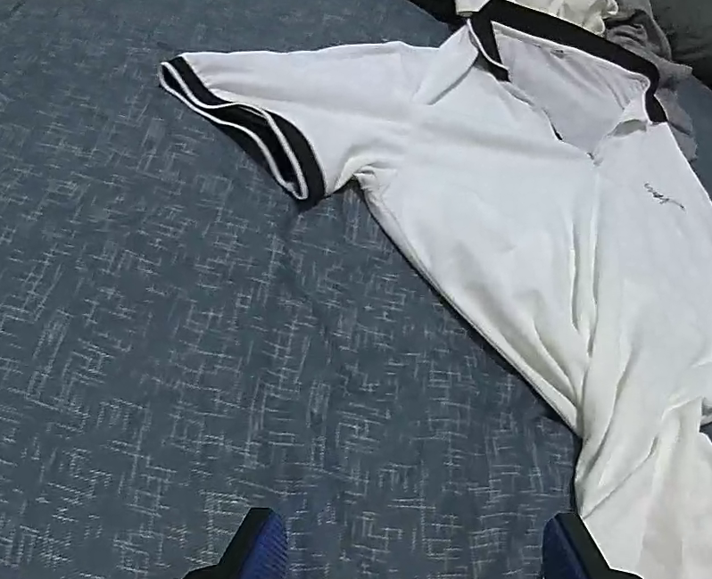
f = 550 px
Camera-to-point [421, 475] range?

~0.26 m.

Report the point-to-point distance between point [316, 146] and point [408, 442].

~0.19 m.

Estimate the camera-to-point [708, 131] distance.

~0.76 m.

